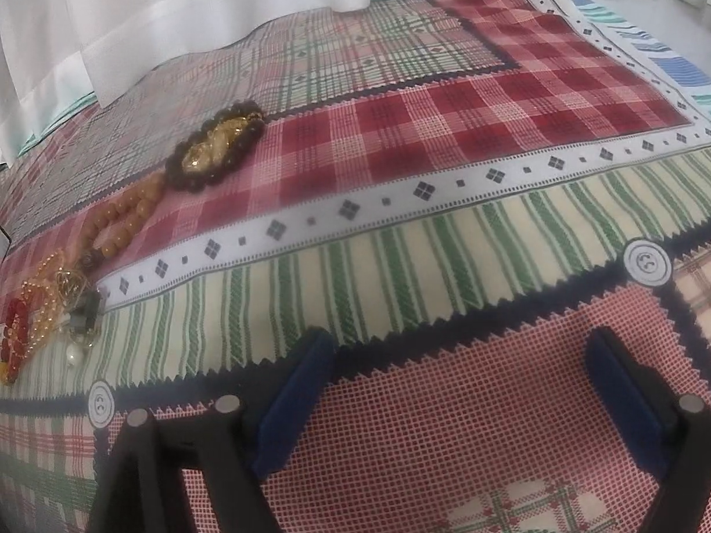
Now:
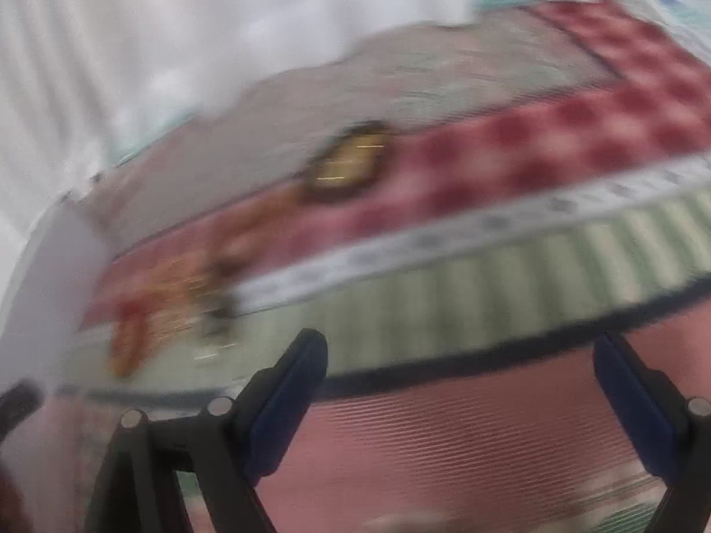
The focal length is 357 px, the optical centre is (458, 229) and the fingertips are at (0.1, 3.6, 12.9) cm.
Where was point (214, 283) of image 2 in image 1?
[82, 278]
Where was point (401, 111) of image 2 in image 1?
[276, 94]
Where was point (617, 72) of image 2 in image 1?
[510, 60]
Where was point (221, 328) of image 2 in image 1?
[85, 327]
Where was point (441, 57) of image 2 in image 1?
[329, 40]
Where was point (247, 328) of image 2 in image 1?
[108, 326]
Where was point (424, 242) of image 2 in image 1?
[280, 229]
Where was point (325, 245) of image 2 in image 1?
[182, 234]
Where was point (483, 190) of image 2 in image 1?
[347, 174]
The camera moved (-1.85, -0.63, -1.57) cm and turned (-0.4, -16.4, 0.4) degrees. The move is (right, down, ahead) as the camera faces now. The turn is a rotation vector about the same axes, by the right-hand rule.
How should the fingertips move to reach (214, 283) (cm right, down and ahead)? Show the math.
Match in image 1: (82, 278)
Lens distortion: too large to triangulate
Depth ≈ 19.1 cm
Right of the camera ≈ -15.8 cm
Down from the camera ≈ 3.5 cm
Offset = (right, down, depth) − fingertips = (-15.8, 3.5, 19.1) − (0.1, 3.6, 12.9) = (-15.9, -0.1, 6.2) cm
Is that point where the fingertips would close? no
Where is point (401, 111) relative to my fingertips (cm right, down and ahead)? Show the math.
Match in image 1: (276, 94)
Lens distortion: too large to triangulate
Depth ≈ 25.7 cm
Right of the camera ≈ -4.3 cm
Down from the camera ≈ -8.9 cm
Offset = (right, down, depth) − fingertips = (-4.3, -8.9, 25.7) − (0.1, 3.6, 12.9) = (-4.4, -12.5, 12.8) cm
Is that point where the fingertips would close? no
